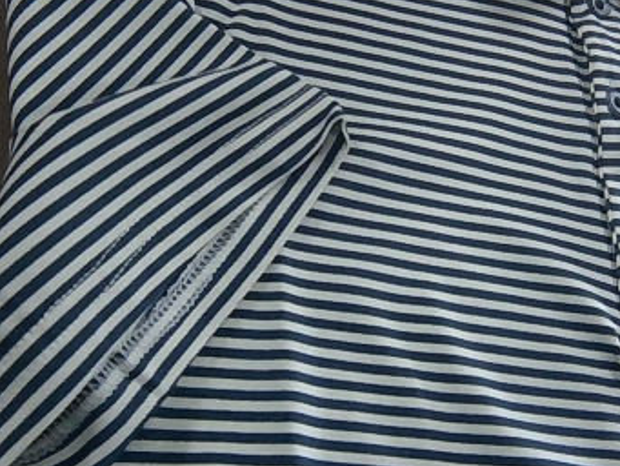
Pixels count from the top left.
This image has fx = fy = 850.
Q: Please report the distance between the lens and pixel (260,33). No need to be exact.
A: ~30 cm
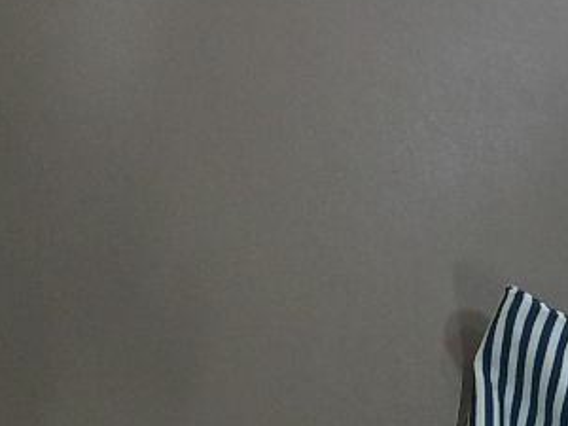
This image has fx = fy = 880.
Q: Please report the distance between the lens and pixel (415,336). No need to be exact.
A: ~30 cm
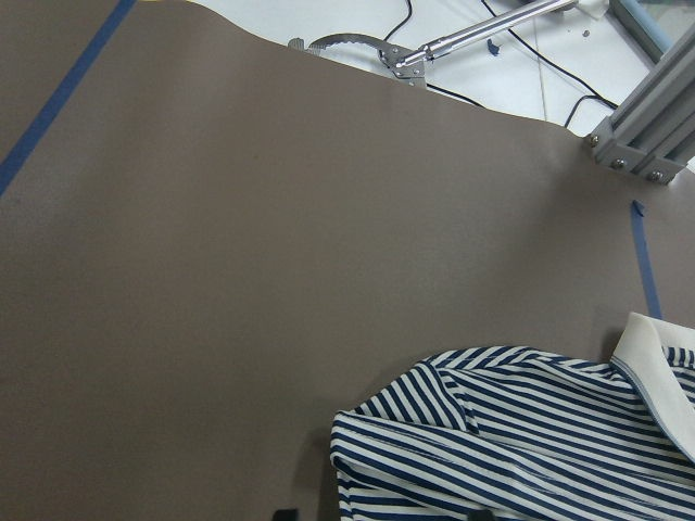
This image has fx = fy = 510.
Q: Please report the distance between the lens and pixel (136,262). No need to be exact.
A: ~26 cm
